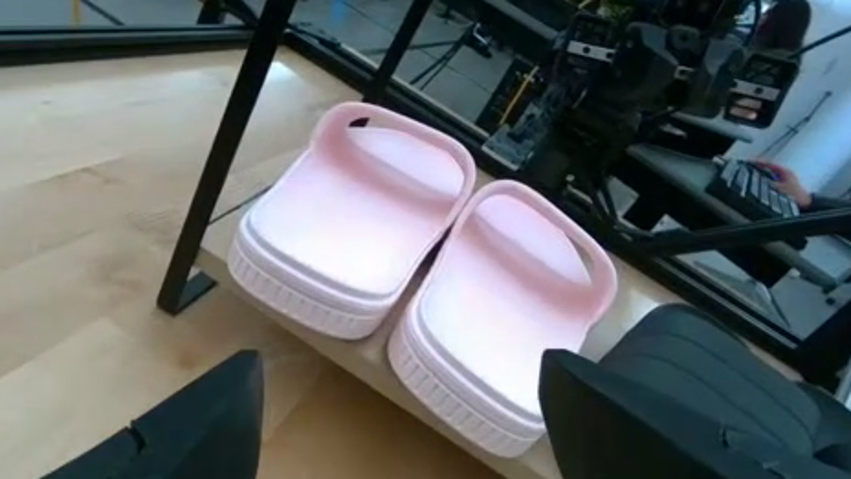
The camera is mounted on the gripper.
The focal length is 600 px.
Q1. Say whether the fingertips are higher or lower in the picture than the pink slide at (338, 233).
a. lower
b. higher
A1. a

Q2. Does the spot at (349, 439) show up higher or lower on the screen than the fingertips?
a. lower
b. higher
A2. a

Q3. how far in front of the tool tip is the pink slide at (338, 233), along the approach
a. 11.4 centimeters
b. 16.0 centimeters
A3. b

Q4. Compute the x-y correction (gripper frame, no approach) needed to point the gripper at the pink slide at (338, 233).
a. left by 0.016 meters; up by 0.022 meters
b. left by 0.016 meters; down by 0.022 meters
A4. b

